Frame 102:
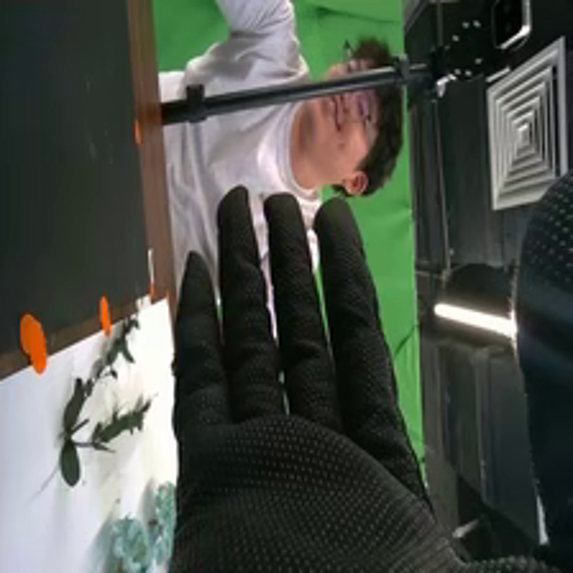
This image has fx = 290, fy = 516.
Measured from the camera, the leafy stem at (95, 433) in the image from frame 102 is 22 centimetres away.
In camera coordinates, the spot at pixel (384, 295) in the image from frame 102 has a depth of 121 centimetres.
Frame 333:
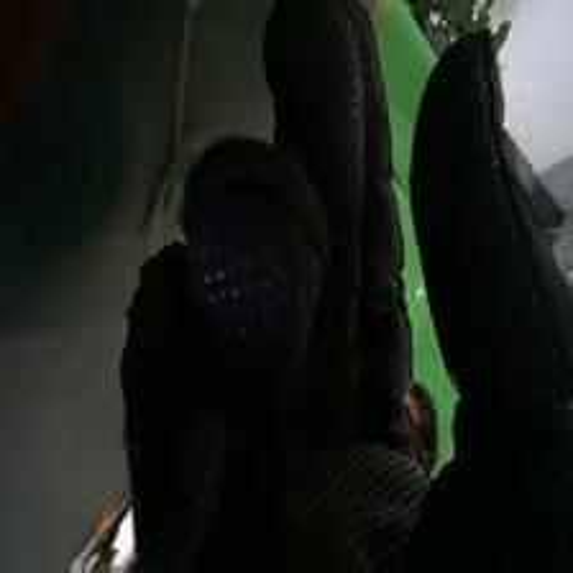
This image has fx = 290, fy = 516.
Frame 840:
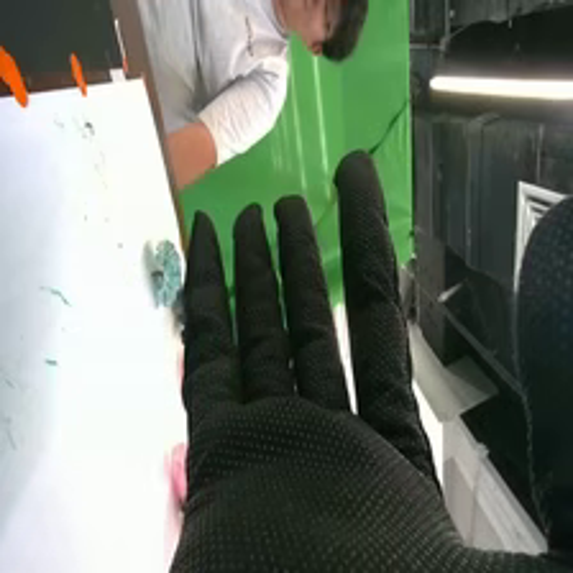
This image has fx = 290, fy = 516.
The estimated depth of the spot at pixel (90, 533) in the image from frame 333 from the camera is 21 centimetres.
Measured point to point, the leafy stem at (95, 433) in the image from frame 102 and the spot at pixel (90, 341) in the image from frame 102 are 4 centimetres apart.
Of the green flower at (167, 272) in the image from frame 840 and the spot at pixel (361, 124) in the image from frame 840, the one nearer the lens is the green flower at (167, 272) in the image from frame 840.
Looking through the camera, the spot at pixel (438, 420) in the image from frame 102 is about 186 centimetres away.
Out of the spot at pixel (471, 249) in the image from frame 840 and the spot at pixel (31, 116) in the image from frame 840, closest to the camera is the spot at pixel (31, 116) in the image from frame 840.
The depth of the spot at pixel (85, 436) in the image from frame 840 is 19 centimetres.
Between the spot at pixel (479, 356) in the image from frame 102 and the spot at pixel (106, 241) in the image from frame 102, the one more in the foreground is the spot at pixel (106, 241) in the image from frame 102.
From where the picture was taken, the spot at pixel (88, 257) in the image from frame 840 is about 22 centimetres away.
